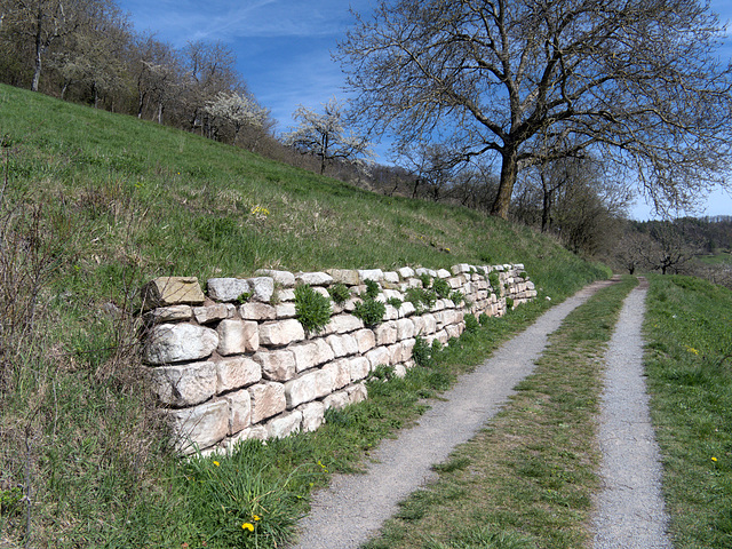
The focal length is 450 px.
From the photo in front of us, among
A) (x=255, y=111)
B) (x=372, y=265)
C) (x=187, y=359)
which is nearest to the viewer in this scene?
(x=187, y=359)

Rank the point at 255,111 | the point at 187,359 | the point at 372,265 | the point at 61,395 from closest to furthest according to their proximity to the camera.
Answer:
the point at 61,395
the point at 187,359
the point at 372,265
the point at 255,111

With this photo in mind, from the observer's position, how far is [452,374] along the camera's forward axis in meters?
6.95

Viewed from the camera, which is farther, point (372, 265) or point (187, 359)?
point (372, 265)

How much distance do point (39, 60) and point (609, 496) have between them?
1353 inches

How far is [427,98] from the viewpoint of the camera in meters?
15.0

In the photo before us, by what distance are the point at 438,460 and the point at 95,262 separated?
3621mm

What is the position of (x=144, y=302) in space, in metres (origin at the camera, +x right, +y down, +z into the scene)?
(-1.74, 0.22, 3.52)

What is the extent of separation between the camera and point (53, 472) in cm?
249

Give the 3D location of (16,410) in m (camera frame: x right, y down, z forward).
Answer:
(-2.02, 0.79, 2.60)

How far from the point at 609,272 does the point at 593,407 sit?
3096 centimetres

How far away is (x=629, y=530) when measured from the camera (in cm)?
320

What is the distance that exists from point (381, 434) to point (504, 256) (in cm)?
1028

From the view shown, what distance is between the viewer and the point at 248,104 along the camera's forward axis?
131 ft

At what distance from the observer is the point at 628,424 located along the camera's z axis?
5.12 meters

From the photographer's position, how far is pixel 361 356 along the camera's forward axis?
5648 millimetres

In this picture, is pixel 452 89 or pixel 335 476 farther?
pixel 452 89

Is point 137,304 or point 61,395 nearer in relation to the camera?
point 61,395

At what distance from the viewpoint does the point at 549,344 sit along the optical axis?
8.92 m

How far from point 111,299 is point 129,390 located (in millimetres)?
929

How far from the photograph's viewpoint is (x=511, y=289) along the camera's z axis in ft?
40.2

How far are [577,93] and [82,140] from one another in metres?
14.7

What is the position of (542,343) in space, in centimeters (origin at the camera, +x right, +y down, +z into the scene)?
(358, 140, 909)
